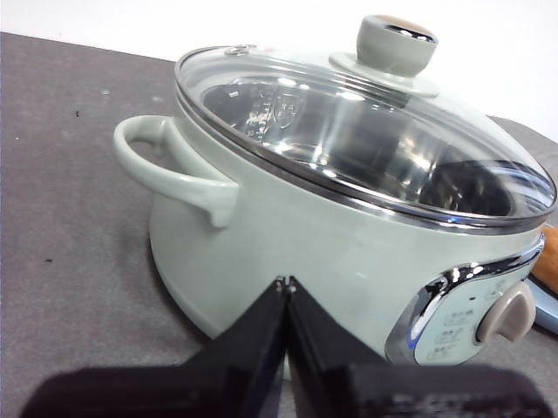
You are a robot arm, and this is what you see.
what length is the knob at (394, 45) 4.2 cm
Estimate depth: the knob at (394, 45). 21.9 cm
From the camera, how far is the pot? 17.0 cm
